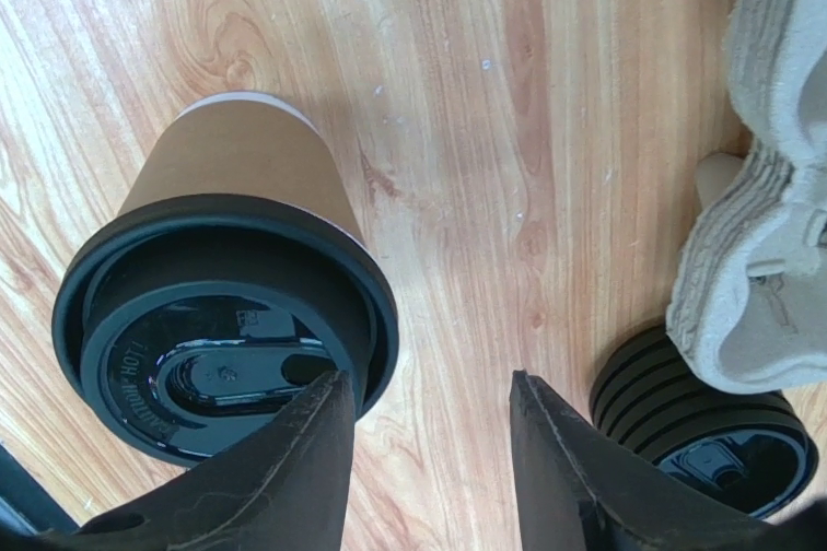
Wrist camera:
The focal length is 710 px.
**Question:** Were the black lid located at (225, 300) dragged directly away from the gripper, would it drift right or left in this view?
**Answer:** left

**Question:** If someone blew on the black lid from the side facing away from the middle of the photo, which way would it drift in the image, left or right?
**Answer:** right

